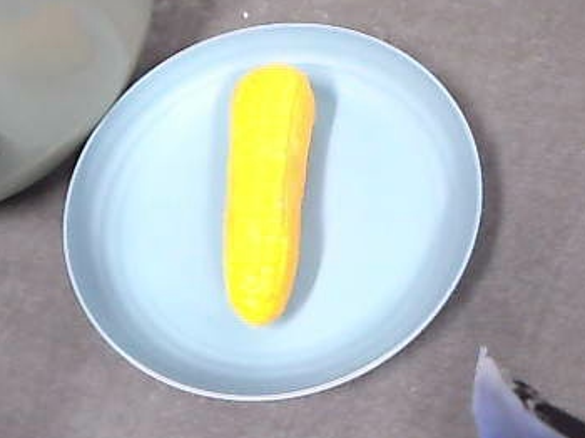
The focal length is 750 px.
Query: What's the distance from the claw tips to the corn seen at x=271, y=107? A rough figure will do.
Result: Roughly 0.24m
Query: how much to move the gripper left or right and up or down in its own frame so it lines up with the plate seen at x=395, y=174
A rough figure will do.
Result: 0.09m to the right, then 0.03m down
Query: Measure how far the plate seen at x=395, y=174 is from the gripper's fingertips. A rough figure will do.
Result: Roughly 0.26m
